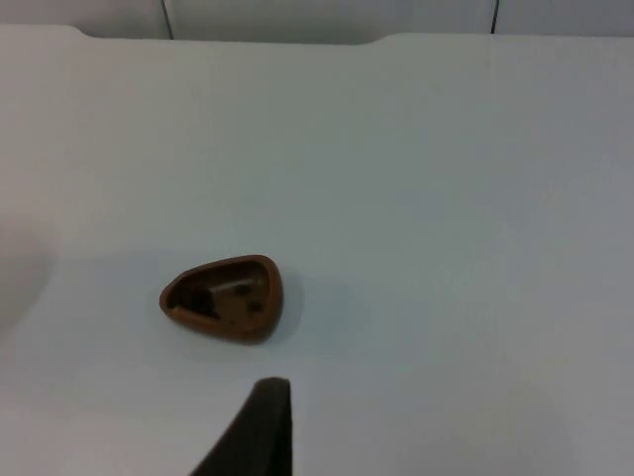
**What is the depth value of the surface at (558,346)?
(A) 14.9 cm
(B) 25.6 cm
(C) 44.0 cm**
C

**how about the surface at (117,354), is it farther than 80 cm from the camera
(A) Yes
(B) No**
B

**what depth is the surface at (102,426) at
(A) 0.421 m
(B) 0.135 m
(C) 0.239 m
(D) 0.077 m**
A

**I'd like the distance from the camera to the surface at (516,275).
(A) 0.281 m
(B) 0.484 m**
B

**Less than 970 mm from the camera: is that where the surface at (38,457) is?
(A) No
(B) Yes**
B

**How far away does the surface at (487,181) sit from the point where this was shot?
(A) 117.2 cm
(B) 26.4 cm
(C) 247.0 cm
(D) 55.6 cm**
D

